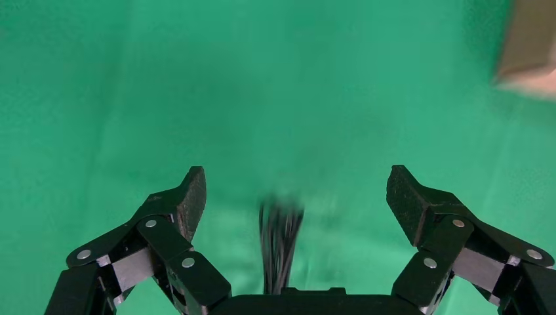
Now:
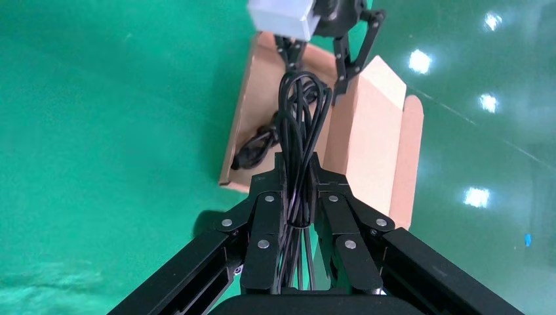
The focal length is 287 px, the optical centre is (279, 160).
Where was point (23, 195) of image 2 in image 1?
[235, 96]
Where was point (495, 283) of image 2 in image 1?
out of view
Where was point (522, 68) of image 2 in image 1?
out of view
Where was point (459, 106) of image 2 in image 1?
out of view
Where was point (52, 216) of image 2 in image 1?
[270, 126]
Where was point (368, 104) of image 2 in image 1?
out of view
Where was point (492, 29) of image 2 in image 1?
out of view
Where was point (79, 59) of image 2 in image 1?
out of view
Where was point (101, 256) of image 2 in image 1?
[330, 184]
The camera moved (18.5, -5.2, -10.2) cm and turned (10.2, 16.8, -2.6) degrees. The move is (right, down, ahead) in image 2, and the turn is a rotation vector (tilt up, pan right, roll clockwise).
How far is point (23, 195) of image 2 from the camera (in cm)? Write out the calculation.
Same point in image 1: (235, 96)
Lens distortion: small
Corrected for the turn = (235, 96) rotated by (-10.2, -16.8, 2.6) degrees = (146, 141)
Parallax in x = 146 − 23 = 123 px
Pixels from centre = 146 − 279 = -133 px
Depth = (focal length × move right − pixels from centre × move ahead) ÷ parallax = (287 × 18.5 − (-133) × (-10.2)) ÷ 123 = (5309.5 − 1356.6) ÷ 123 = 3952.9 ÷ 123 = 32.1 cm
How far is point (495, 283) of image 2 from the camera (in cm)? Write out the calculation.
Same point in image 1: out of view, so can't triangulate
Estimated depth ≈ 70.1 cm
